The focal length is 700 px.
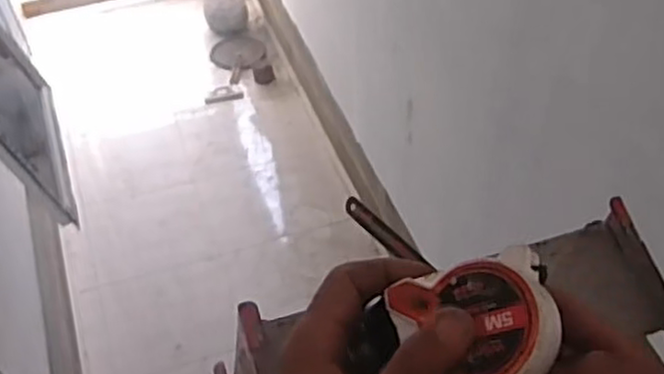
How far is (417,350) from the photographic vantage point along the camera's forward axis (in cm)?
29.2

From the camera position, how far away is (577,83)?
1326mm

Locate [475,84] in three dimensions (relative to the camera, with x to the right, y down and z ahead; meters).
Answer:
(0.352, -0.242, 1.681)

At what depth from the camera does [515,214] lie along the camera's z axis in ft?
5.227

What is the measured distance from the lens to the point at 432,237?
2.319 metres

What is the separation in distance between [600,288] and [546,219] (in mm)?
1031

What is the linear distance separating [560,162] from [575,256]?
972mm

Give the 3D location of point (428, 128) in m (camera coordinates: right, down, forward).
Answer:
(0.318, -0.180, 2.233)

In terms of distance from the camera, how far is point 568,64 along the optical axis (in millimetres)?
1344

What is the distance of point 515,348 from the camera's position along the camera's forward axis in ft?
0.936

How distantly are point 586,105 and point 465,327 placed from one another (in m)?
1.128

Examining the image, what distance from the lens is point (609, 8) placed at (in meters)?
1.203

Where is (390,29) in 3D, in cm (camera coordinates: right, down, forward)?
(20.0, -49.0, 229.4)

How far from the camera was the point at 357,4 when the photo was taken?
251.9 centimetres

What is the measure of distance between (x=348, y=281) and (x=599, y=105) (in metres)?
1.070

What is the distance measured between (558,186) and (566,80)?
22.1 centimetres

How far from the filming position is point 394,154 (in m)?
2.468
